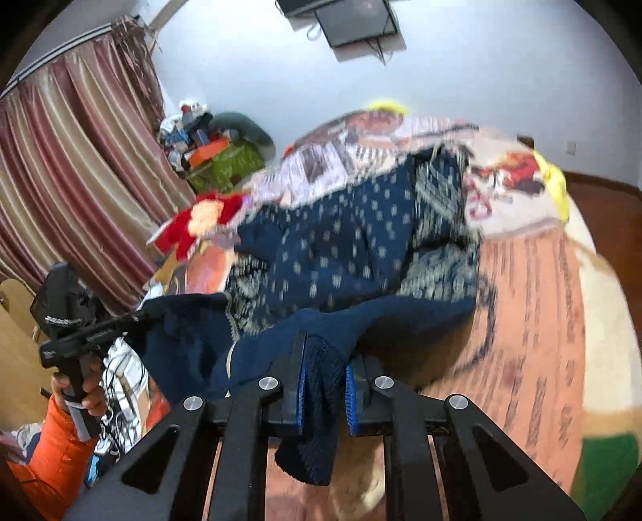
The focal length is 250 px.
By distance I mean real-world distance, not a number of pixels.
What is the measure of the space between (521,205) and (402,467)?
0.400 meters

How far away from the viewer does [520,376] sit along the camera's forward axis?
0.142 meters

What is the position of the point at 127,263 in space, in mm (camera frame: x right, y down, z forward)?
(-1359, -48, 1306)

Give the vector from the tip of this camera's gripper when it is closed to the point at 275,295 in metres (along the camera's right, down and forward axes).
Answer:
(-0.060, -0.006, 0.167)

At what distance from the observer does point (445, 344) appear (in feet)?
0.678

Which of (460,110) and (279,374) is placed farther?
(460,110)

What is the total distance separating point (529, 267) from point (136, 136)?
2224 mm

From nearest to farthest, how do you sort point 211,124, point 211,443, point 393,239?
point 211,443, point 393,239, point 211,124

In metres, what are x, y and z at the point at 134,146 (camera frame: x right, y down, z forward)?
(-1.437, -0.940, 1.271)

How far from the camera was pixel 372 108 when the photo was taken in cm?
126.1

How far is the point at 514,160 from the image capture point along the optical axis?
0.361 meters

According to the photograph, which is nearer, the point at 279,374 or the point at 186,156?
the point at 279,374

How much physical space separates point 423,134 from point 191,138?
1681 mm

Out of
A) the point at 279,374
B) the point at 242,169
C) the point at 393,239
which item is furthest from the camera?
the point at 242,169

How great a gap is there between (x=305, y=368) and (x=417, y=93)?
5.135 ft

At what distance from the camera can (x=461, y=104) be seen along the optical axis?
102.4cm

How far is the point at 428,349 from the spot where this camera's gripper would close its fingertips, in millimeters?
131

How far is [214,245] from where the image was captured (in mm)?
514

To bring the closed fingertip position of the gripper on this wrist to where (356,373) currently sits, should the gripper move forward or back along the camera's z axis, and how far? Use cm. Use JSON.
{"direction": "back", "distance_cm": 4.4}

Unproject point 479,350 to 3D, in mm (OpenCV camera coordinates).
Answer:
(142, 73, 184)

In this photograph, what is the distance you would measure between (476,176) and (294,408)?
1.565 feet

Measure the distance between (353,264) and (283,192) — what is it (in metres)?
0.443

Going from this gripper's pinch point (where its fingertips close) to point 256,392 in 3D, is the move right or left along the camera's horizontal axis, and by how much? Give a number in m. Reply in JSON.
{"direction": "left", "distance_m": 0.023}

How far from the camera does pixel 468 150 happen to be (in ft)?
1.411

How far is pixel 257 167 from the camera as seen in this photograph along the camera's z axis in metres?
1.752

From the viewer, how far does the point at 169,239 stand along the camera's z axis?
70.1cm
